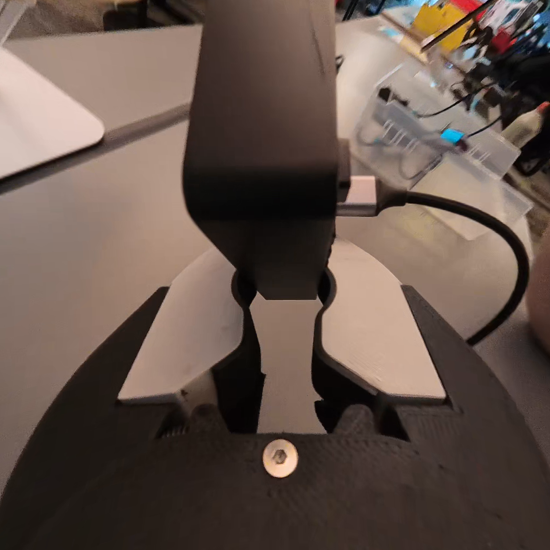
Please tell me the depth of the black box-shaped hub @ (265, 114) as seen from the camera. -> 4.4 centimeters
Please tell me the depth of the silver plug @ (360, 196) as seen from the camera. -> 10.4 centimeters
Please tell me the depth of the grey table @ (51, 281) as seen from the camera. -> 21.6 centimeters
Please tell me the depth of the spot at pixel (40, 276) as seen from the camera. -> 21.5 centimeters
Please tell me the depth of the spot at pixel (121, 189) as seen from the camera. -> 27.5 centimeters
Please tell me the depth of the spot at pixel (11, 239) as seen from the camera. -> 22.0 centimeters
